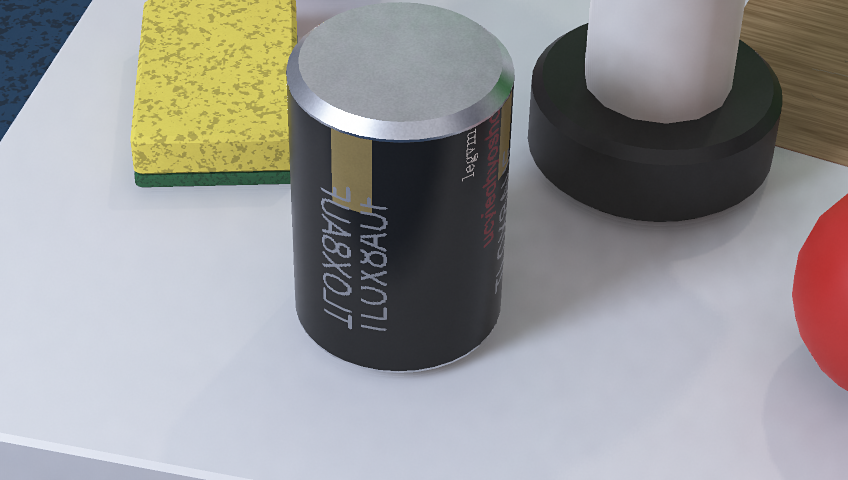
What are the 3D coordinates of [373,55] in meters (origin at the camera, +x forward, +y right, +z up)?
(0.602, -0.016, 0.060)

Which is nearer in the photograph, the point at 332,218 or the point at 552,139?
the point at 332,218

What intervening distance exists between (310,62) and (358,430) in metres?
0.13

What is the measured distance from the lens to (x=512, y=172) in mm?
733

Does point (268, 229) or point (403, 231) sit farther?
point (268, 229)

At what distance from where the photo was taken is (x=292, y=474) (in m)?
0.61

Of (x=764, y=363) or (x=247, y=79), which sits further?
(x=247, y=79)

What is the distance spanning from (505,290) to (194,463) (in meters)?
0.14

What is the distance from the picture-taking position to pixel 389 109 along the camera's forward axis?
22.85 inches

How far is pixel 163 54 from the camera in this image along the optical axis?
747mm

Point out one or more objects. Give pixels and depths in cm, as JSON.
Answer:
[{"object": "can", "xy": [399, 184], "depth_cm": 58.7}]

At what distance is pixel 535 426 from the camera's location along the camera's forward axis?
2.067 ft

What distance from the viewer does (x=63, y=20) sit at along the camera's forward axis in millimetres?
2271

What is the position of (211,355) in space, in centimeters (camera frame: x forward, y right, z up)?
(65.3, -7.5, -4.1)

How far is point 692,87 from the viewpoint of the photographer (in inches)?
27.20

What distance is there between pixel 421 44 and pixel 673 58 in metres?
0.12

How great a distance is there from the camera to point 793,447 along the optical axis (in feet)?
2.05

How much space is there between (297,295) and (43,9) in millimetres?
1715
